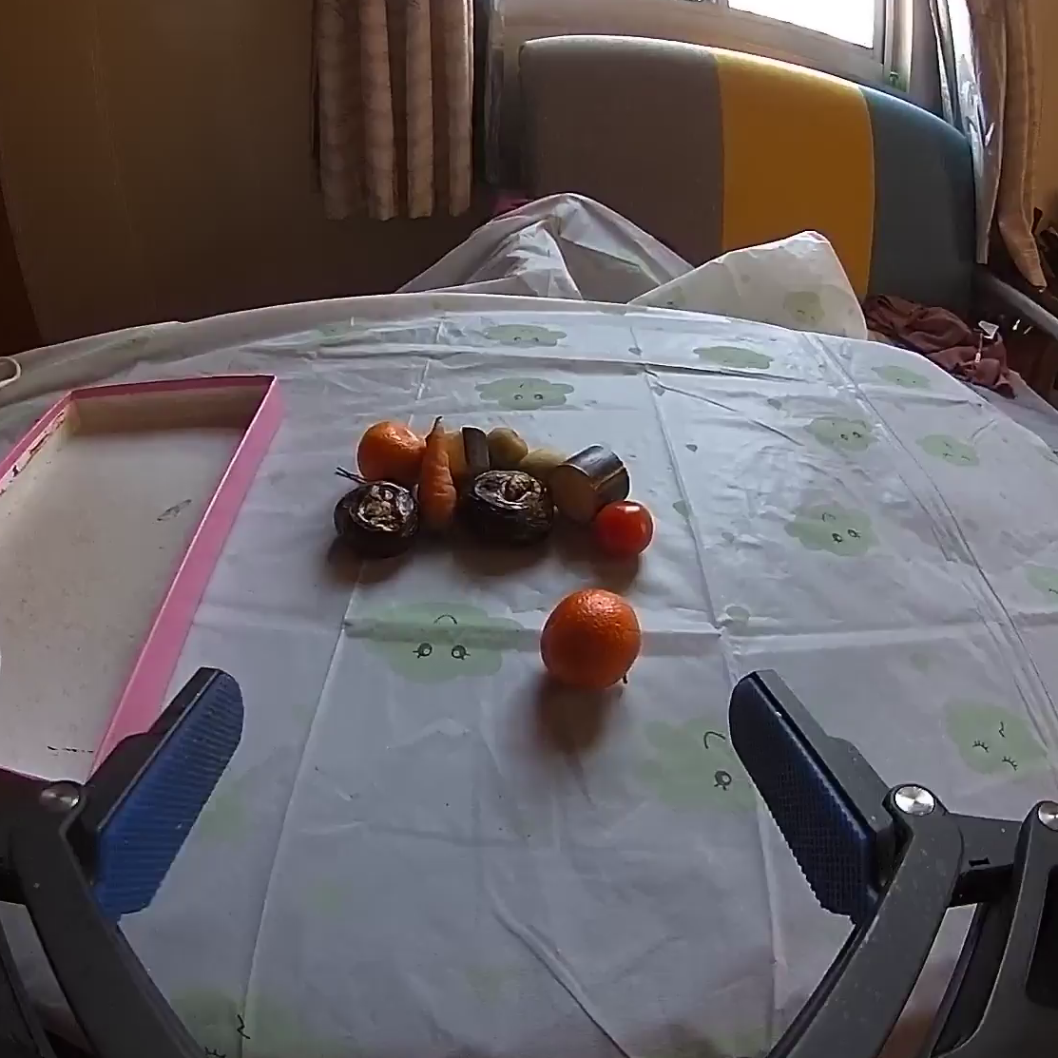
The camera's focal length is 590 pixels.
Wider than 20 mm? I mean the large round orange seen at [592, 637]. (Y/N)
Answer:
Y
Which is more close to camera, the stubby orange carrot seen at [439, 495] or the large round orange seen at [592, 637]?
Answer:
the large round orange
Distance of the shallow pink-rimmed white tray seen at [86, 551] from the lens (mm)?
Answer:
275 mm
